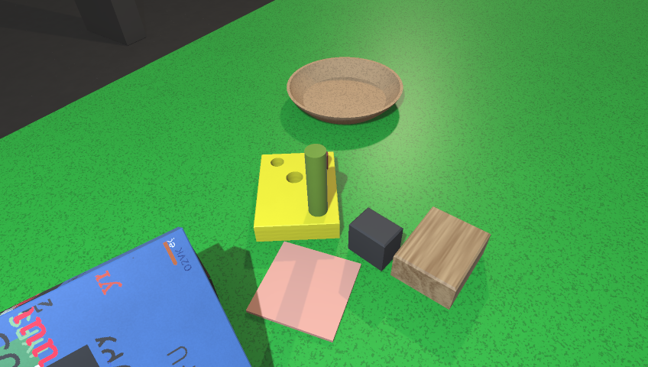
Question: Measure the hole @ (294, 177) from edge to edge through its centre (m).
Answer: ~0.013 meters.

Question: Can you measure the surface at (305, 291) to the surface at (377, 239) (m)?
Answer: ~0.055 meters.

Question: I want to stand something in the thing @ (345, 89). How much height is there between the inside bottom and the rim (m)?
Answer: ~0.016 meters.

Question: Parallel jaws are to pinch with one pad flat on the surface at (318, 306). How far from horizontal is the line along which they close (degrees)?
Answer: ~90 degrees.

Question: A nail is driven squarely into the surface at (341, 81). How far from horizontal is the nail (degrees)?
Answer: ~90 degrees.

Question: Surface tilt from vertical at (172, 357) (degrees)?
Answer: ~42 degrees.

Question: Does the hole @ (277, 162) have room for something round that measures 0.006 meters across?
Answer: Yep.

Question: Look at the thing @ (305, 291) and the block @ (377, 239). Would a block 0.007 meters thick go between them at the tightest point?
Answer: Nope.

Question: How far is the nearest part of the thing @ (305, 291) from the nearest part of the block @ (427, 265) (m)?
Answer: ~0.020 meters.

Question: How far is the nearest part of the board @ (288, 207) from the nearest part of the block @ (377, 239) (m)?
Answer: ~0.011 meters.

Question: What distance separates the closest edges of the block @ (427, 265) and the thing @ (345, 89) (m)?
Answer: ~0.120 meters.

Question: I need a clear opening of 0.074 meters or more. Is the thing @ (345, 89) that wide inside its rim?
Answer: Yep.

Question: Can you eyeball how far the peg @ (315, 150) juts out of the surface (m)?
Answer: ~0.053 meters.

